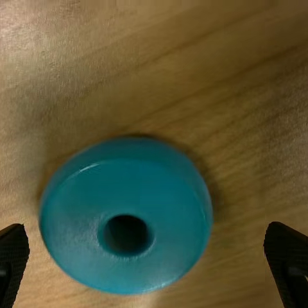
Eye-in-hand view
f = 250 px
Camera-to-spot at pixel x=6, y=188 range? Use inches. 3.8 inches.
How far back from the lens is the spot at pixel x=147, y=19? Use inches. 3.0 inches.
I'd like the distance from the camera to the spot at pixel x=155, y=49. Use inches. 3.2 inches.
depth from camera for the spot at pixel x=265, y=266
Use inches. 4.6 inches.
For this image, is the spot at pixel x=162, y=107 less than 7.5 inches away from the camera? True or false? True.
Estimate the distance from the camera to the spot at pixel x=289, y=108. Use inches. 3.5 inches.
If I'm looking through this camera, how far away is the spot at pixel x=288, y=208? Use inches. 4.1 inches.
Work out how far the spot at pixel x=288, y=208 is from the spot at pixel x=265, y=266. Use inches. 1.3 inches.
